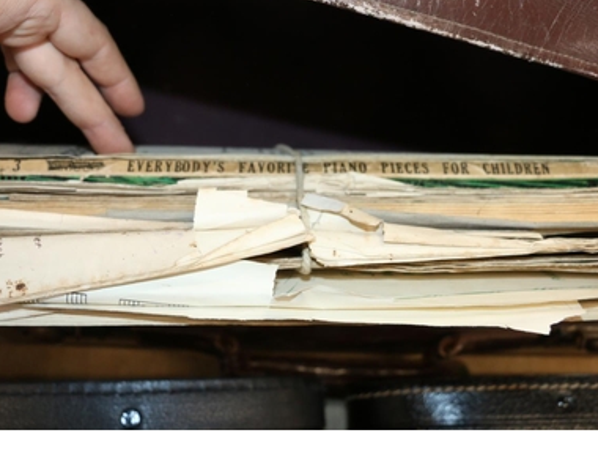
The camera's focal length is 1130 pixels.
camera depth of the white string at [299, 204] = 0.53 meters
